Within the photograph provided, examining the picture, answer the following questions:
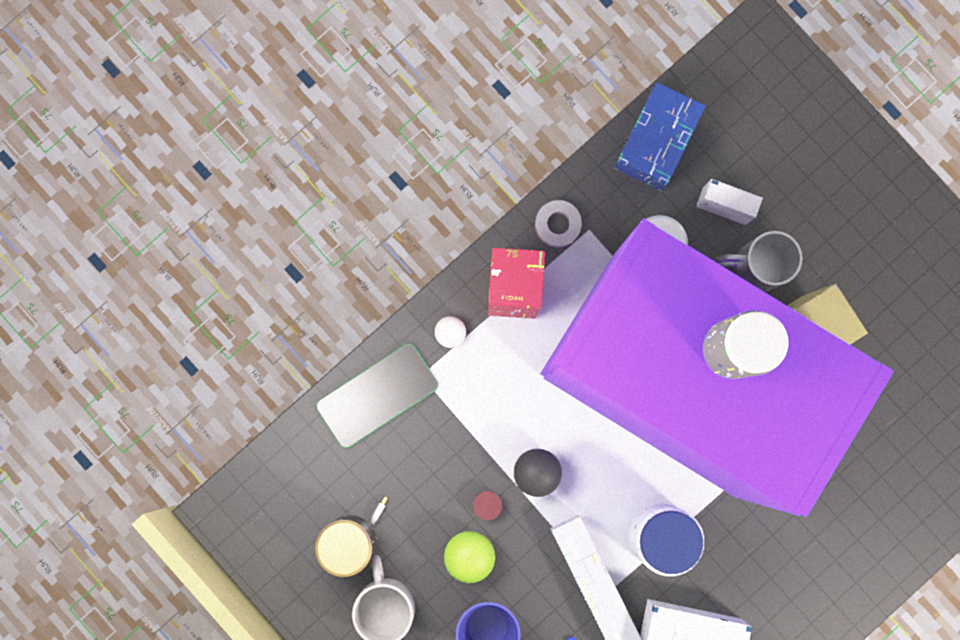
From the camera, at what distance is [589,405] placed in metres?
2.05

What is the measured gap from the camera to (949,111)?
3.07m

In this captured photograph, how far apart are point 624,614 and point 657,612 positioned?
5.3 cm

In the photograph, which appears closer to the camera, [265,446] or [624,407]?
[624,407]

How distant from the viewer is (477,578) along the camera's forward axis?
6.681 ft

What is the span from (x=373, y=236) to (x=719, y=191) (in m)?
1.14

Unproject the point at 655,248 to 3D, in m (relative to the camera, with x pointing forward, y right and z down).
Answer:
(1.693, 0.197, -0.080)

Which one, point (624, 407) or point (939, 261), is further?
point (939, 261)

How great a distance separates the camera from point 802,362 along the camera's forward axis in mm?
1685

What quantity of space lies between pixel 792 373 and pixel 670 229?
15.07 inches

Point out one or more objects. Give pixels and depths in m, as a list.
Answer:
- phone (377, 395): 2.093 m
- box (516, 283): 1.903 m

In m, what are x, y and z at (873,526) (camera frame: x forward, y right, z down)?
(2.092, 0.545, 0.286)

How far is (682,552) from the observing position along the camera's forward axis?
6.451ft

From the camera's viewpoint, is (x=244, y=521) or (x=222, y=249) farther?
(x=222, y=249)

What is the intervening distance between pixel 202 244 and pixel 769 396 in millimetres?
1641

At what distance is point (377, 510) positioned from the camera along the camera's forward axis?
2080 millimetres

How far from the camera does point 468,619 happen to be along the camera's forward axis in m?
2.07

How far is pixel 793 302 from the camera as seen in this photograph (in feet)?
6.86
